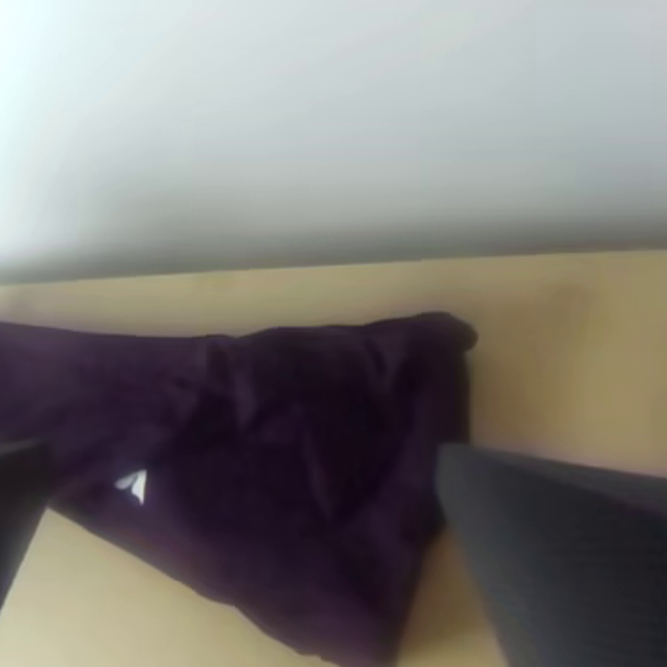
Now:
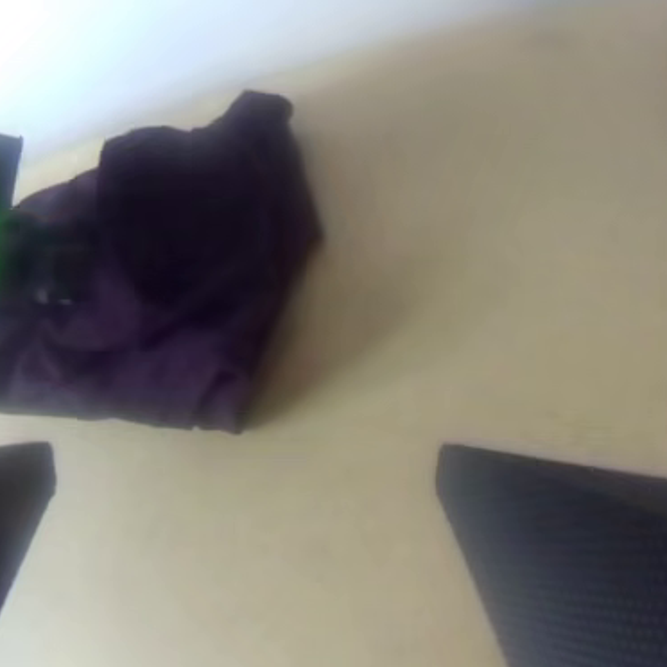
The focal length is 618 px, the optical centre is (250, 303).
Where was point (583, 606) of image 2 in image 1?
on the gripper
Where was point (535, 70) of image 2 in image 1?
[553, 323]
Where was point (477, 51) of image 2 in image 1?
[504, 287]
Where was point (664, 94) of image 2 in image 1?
[663, 372]
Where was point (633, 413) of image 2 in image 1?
out of view
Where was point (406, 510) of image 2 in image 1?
out of view
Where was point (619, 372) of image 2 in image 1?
hidden
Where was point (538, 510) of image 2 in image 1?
on the gripper
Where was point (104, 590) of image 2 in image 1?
out of view
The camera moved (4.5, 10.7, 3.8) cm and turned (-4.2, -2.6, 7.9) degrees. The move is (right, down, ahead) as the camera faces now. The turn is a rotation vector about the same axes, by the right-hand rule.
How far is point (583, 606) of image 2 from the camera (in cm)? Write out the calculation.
Match in image 1: it moves with the camera, so can't triangulate
Depth by eye ≈ 6.2 cm
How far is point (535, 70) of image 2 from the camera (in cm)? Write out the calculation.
Match in image 1: (553, 323)
Lens distortion: too large to triangulate
Depth by eye ≈ 35.1 cm
